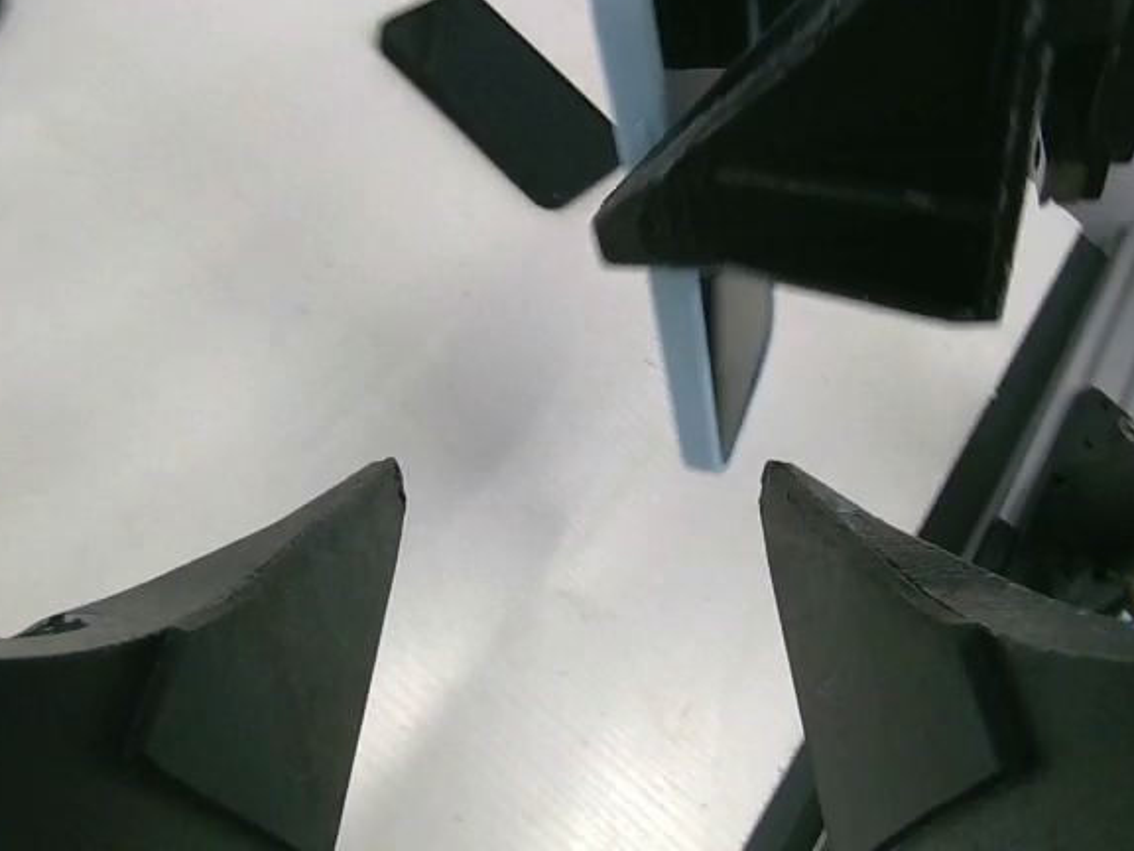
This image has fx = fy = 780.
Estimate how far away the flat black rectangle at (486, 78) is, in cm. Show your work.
Actual size ≈ 15.2 cm
Edges: (411, 6), (595, 184)
Apparent size = √((595 − 411)² + (184 − 6)²) = 256 px
Distance = focal length × actual size ÷ apparent size = 780 × 15.2 ÷ 256 = 46.3 cm
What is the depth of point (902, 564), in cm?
9.4
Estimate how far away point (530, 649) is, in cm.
32.7
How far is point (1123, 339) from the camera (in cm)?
54.0
